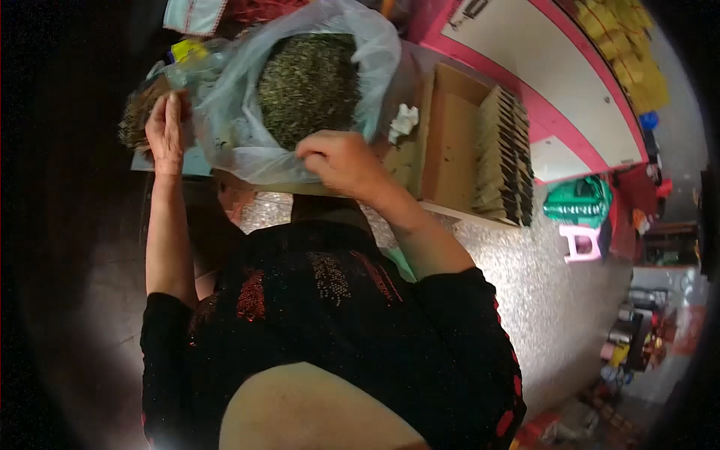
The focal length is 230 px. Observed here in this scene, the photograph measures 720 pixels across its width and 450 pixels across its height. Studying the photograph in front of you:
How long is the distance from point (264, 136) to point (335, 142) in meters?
0.17

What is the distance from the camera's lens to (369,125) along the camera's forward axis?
1.249 feet

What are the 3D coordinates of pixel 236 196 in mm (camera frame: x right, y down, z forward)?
(-526, -108, 824)

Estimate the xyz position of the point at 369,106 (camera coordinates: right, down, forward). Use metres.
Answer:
(0.005, -0.206, 0.371)

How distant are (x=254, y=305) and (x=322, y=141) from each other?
18.8cm

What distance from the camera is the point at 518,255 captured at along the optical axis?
118.3 cm

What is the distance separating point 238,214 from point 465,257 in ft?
2.92

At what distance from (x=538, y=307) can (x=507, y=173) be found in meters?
1.46

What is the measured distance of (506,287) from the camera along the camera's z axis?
1.15 meters

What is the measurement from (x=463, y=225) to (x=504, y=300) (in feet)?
1.87

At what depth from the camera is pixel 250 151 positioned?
33.4 cm

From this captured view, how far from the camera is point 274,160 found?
32.6 cm

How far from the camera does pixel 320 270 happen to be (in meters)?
0.21

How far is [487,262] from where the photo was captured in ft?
3.66

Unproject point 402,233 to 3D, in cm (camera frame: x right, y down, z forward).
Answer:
(4.7, 1.4, 29.7)

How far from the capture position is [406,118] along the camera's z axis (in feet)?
1.35

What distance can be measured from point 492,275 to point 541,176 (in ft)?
2.67

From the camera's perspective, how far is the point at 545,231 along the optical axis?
1.26 metres
